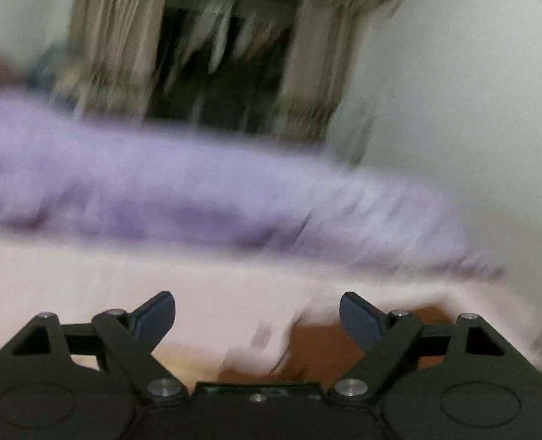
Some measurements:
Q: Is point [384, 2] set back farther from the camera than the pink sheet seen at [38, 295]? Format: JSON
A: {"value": true}
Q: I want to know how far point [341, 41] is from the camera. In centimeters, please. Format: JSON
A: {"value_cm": 239.1}
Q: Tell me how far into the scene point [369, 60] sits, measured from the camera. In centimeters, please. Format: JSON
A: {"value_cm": 237.5}
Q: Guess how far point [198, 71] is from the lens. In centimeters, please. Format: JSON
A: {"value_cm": 300.9}
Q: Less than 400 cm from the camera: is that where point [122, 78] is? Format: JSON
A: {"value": true}
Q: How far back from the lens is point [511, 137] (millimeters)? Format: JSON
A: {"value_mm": 1095}
